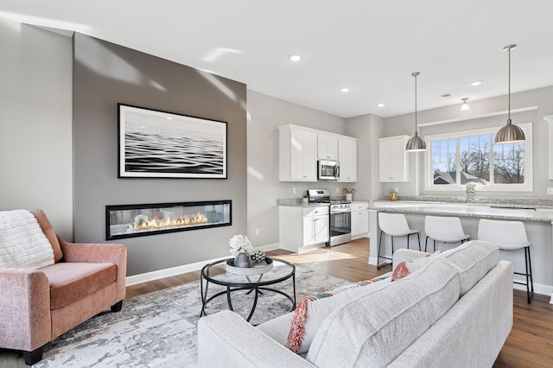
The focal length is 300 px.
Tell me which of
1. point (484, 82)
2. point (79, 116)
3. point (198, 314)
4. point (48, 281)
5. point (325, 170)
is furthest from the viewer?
point (325, 170)

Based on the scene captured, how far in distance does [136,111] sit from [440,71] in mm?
4167

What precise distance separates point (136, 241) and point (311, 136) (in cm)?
364

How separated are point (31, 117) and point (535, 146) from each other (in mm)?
7329

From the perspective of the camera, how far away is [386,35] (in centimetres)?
329

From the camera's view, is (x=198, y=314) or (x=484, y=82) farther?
(x=484, y=82)

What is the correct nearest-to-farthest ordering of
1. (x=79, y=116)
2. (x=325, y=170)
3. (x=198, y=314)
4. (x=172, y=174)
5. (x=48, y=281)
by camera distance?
(x=48, y=281) < (x=198, y=314) < (x=79, y=116) < (x=172, y=174) < (x=325, y=170)

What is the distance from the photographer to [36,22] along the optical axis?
3049 mm

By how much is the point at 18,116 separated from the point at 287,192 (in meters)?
4.04

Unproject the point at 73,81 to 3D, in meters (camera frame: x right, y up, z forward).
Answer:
(-2.21, 1.12, 3.25)

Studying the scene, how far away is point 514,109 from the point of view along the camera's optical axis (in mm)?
5238

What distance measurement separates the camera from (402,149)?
21.4ft

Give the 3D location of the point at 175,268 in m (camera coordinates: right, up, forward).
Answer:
(-1.34, -1.12, 3.97)

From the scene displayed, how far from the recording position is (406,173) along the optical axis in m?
6.54

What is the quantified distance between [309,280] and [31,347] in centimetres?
270

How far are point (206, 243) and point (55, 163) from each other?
2054mm

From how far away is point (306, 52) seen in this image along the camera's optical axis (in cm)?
371

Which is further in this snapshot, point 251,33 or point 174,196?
point 174,196

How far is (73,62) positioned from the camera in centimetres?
328

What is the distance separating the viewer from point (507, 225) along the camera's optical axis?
3.10 metres

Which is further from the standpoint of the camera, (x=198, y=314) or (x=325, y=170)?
(x=325, y=170)

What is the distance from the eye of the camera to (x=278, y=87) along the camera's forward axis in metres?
5.02

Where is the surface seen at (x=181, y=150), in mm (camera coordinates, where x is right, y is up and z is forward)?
(-1291, 450, 4027)
